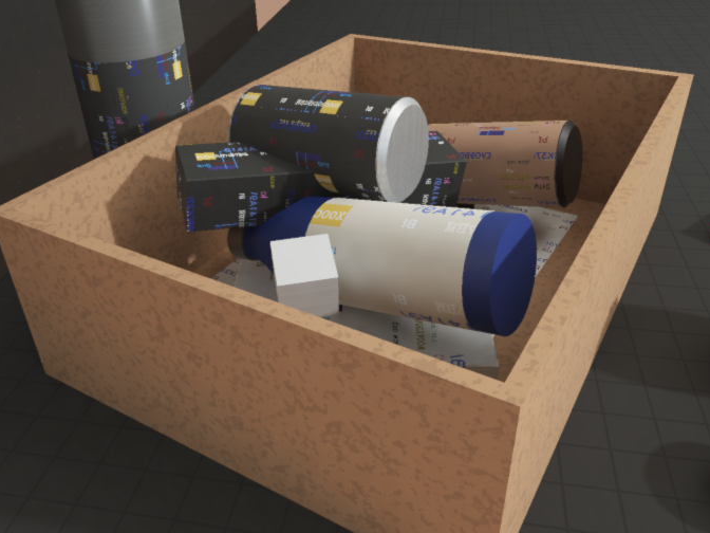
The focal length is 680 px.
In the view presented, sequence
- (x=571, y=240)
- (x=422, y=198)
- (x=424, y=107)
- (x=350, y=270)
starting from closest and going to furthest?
(x=350, y=270) → (x=422, y=198) → (x=571, y=240) → (x=424, y=107)

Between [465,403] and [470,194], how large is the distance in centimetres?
31.7

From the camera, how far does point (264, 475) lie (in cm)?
35.0

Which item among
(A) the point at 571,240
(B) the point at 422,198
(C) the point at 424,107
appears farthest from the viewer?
(C) the point at 424,107

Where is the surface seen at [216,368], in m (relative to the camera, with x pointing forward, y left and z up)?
(0.324, 0.067, -0.049)

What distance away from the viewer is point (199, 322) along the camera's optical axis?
0.31 metres

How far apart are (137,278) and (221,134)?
216 millimetres

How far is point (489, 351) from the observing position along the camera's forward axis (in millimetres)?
396

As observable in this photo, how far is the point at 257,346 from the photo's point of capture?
29.8 centimetres

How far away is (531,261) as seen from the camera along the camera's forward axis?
0.38 m

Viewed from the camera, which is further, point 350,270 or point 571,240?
point 571,240

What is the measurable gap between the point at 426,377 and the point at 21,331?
0.34m

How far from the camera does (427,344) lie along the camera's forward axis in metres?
0.40

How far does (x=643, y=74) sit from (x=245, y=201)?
0.33 meters

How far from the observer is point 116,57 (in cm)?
47.3

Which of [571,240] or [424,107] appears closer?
[571,240]

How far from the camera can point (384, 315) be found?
0.42 m

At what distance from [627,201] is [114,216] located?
1.012 ft

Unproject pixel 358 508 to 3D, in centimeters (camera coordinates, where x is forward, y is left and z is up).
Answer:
(32.0, -0.2, -11.4)

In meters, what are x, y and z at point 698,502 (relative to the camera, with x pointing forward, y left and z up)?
(0.347, -0.172, -0.118)

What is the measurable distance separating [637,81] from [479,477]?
1.292 ft

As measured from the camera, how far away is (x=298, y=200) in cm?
43.6
